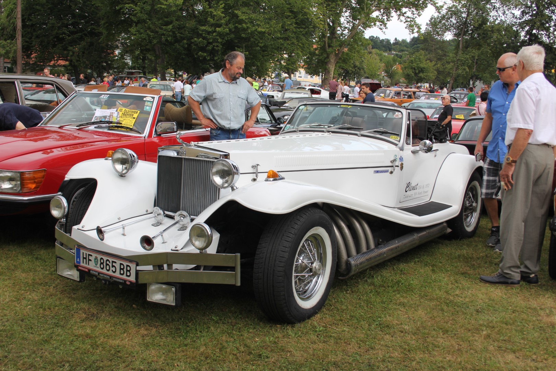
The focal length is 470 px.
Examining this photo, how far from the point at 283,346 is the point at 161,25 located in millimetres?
29765

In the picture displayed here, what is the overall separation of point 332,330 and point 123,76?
34.9m

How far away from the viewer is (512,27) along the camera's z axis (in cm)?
4666

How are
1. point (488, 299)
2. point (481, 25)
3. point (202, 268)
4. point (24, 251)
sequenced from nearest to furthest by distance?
point (202, 268) → point (488, 299) → point (24, 251) → point (481, 25)

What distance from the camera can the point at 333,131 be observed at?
16.9 ft

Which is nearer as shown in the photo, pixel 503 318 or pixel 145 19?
pixel 503 318

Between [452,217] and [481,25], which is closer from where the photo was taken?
[452,217]

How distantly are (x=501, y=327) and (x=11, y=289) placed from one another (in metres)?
3.89

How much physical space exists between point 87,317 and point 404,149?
11.2ft

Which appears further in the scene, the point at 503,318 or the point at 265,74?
the point at 265,74

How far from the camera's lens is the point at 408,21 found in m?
42.2

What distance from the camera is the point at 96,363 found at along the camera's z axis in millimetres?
2871

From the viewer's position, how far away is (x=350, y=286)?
4.20 metres

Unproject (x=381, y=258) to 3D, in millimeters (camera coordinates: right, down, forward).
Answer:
(921, 647, 4168)

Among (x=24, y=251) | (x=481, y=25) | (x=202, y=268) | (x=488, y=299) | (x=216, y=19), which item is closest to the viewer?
(x=202, y=268)

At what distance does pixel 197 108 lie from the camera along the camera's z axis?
18.4 ft

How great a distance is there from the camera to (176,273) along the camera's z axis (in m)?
3.13

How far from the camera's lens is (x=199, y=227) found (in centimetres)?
307

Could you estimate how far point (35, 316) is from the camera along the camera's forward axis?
3.44m

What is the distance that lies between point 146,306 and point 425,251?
3.17m

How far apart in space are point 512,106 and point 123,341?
360 centimetres

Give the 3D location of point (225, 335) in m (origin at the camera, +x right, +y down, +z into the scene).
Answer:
(-0.37, 1.05, 3.29)

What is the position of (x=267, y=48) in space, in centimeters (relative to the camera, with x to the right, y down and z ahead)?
(-72, -911, 3123)
